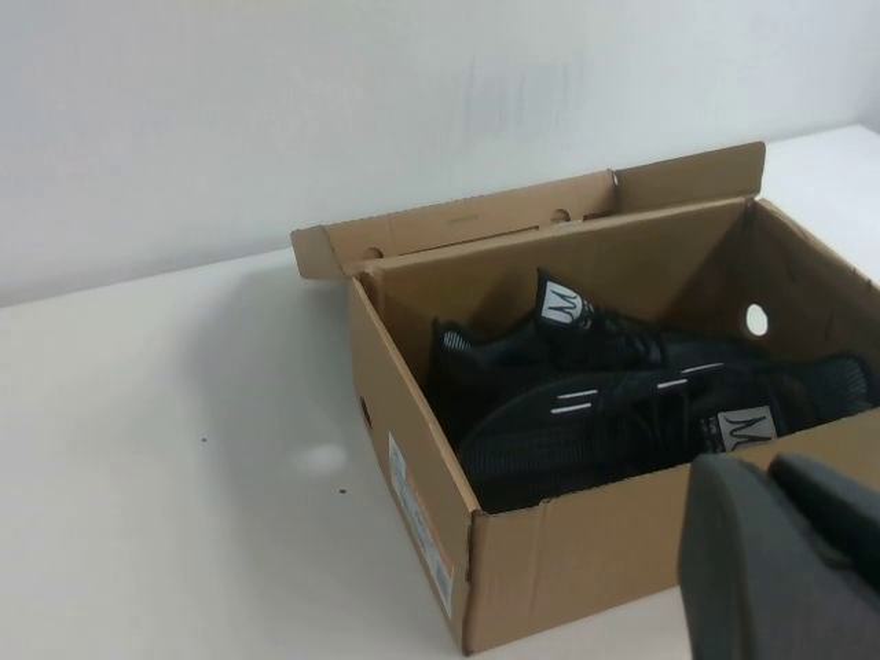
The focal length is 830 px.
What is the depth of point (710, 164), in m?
0.66
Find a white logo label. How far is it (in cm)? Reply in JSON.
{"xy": [747, 426], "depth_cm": 45.4}
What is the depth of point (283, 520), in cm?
53.3
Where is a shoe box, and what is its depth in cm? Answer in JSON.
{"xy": [670, 244], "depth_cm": 60.9}
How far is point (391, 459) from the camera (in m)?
0.52
